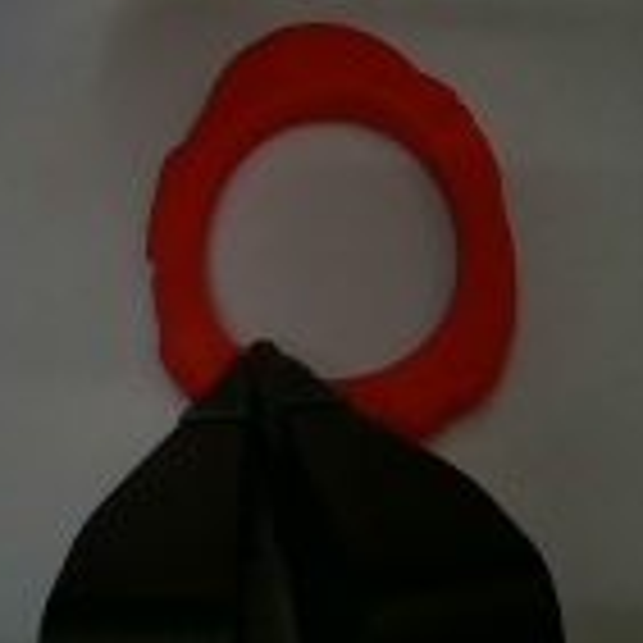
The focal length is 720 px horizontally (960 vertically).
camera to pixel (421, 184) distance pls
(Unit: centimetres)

16.2 centimetres

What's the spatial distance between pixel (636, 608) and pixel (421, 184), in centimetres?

7.5 centimetres

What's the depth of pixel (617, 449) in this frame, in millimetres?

148 millimetres

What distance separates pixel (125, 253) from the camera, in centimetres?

15.3 centimetres

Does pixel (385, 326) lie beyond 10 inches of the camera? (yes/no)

No

